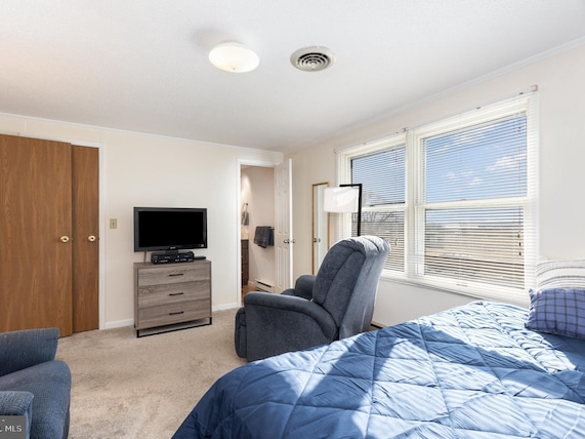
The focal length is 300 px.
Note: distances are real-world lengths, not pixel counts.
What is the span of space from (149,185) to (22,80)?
1.63 m

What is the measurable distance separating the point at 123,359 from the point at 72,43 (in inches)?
98.6

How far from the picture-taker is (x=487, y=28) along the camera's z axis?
1.81 m

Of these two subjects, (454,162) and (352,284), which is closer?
(352,284)

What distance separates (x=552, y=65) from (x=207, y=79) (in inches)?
96.1

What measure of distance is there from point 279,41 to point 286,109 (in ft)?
3.72

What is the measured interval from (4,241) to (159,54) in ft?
8.16

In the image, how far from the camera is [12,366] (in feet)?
4.78

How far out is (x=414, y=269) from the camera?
3024 millimetres

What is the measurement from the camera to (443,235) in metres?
2.83

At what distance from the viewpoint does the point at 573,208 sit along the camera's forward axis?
200 cm

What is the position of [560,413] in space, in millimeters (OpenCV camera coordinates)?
(754, 546, 873)

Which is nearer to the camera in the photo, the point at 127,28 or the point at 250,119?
the point at 127,28

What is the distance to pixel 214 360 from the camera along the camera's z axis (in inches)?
104

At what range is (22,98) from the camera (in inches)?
103

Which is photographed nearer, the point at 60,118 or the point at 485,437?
the point at 485,437

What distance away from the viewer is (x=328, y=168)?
400 centimetres

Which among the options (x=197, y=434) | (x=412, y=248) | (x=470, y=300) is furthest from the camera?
(x=412, y=248)

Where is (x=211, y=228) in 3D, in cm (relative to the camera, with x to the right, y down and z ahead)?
(-113, 12, 418)

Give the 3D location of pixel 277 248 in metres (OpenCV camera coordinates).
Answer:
(-0.23, 0.43, 4.45)

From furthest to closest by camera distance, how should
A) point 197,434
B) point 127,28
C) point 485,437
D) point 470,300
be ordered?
point 470,300
point 127,28
point 197,434
point 485,437

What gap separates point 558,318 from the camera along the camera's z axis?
1525mm

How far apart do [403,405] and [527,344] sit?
873 millimetres
